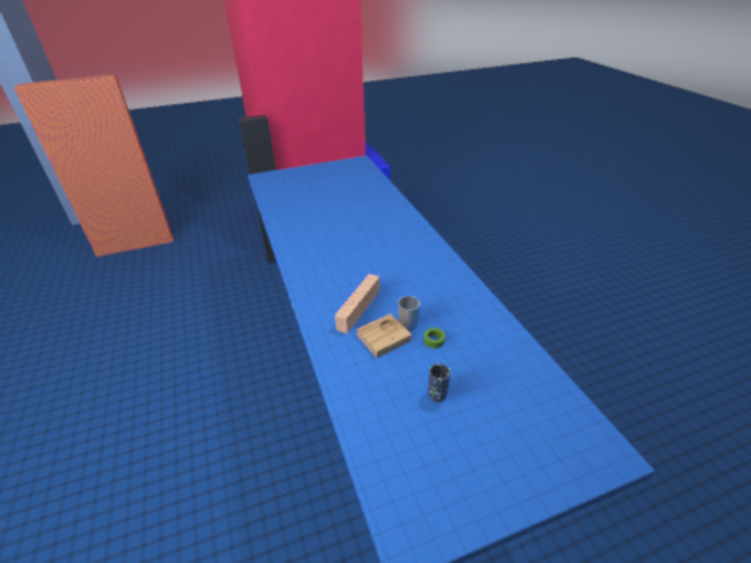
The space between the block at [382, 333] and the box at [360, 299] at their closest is 0.025m.
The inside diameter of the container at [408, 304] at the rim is 0.048m.
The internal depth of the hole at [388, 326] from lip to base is 0.011m.
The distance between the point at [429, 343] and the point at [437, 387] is 0.159m.
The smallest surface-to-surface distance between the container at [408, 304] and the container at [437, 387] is 0.172m.
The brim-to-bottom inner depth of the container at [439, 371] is 0.070m.
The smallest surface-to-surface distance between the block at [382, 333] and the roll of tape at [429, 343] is 0.029m.
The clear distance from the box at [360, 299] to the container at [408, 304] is 0.092m.
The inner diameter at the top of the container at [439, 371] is 0.036m.
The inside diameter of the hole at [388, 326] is 0.043m.
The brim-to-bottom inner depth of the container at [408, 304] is 0.060m.
